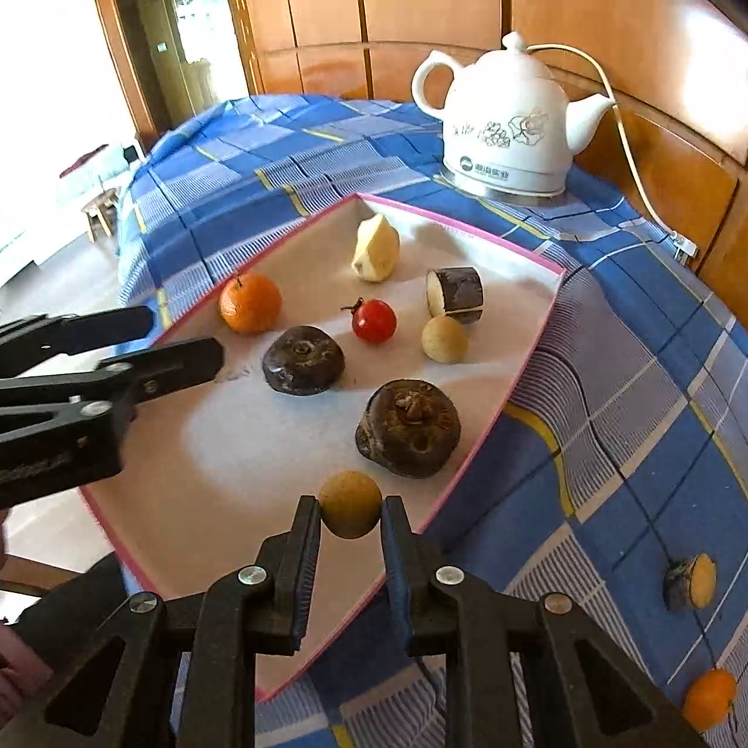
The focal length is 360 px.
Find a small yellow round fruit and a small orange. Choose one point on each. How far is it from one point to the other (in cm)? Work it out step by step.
Small yellow round fruit: pixel (351, 499), depth ≈ 11.2 cm
Small orange: pixel (250, 297), depth ≈ 20.6 cm
Difference in the image plane ≈ 11.4 cm
Depth difference = 20.6 - 11.2 = 9.4 cm
Total distance = √(difference in the image plane² + depth difference²) = √(11.4² + 9.4²) = 14.8 cm
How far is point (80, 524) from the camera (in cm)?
76.0
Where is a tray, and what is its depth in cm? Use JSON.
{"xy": [221, 460], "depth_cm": 18.8}
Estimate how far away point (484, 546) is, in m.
0.14
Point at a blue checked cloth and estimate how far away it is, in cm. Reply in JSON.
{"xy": [652, 438], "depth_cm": 17.3}
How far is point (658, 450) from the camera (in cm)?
16.9
